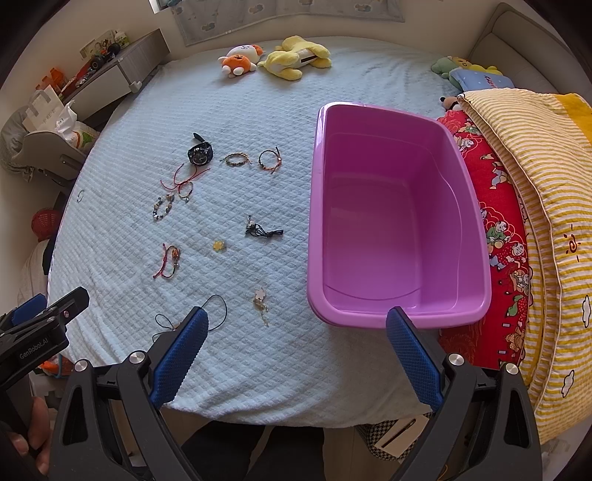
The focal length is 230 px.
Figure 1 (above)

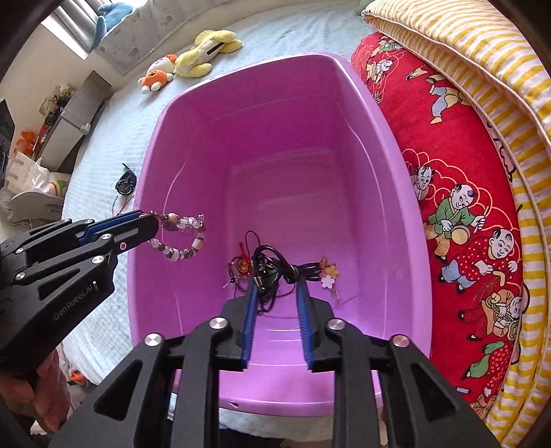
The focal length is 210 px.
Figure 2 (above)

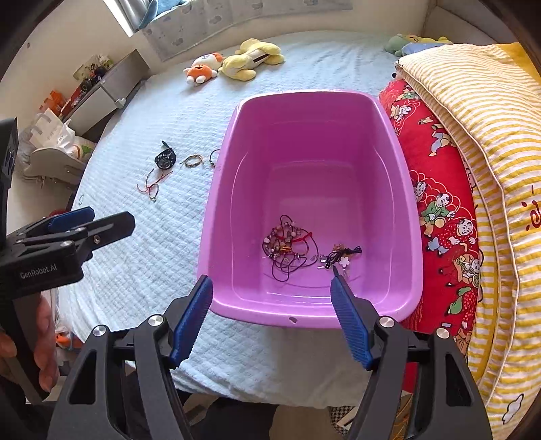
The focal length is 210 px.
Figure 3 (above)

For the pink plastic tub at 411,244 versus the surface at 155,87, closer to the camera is the pink plastic tub at 411,244.
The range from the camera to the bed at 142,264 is 467 mm.
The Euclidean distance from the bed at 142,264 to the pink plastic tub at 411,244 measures 570 mm.
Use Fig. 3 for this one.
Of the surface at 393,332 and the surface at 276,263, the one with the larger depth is the surface at 276,263.
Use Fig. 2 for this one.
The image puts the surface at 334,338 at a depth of 72 mm.
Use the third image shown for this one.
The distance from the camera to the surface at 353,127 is 342 mm.
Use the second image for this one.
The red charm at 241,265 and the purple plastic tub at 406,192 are 270 mm apart.
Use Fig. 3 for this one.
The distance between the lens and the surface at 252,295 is 338 mm.
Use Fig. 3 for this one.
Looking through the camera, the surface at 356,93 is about 278 mm away.
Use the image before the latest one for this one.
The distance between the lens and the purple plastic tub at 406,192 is 125 mm.
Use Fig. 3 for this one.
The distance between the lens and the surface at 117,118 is 812 mm.
